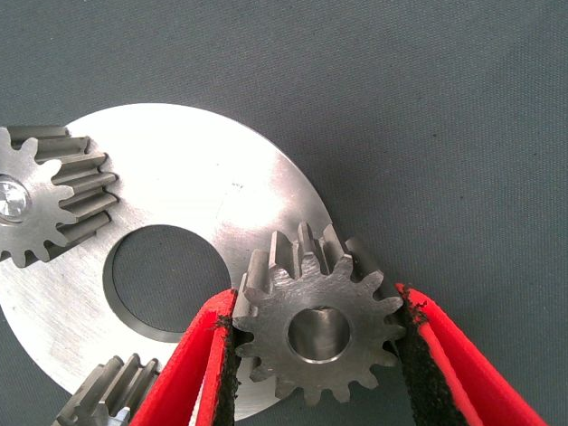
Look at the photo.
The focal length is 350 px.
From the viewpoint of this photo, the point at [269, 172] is 12.3 centimetres away.
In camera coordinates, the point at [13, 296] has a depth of 13.4 centimetres.
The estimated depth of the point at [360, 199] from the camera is 13.2 centimetres.
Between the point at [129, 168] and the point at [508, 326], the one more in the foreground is the point at [129, 168].
